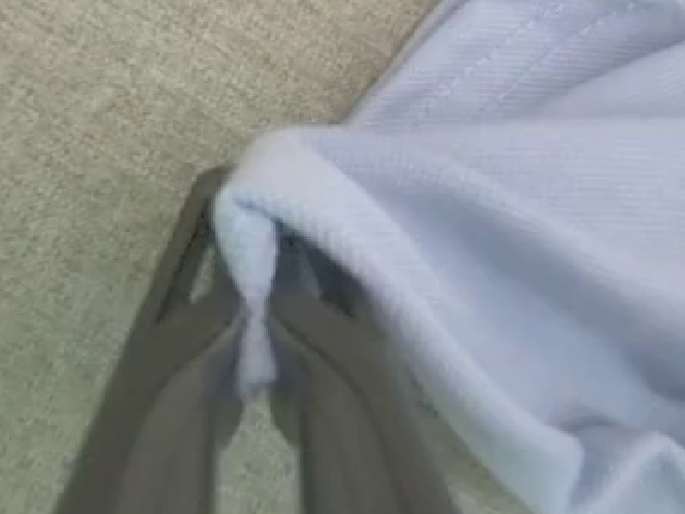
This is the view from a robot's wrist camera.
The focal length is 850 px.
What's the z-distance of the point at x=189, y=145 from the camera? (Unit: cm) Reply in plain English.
The depth of the point at x=189, y=145 is 12.7 centimeters.
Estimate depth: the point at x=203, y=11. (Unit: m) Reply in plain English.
The point at x=203, y=11 has a depth from the camera of 0.127 meters.
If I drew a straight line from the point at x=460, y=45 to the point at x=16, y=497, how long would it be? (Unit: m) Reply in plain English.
The actual distance between the point at x=460, y=45 and the point at x=16, y=497 is close to 0.098 meters.
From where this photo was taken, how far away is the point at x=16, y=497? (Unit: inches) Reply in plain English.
Along the camera's viewing axis, the point at x=16, y=497 is 4.9 inches out.
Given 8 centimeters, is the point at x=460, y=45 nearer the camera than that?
Nope.
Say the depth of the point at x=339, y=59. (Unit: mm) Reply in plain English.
The depth of the point at x=339, y=59 is 135 millimeters.
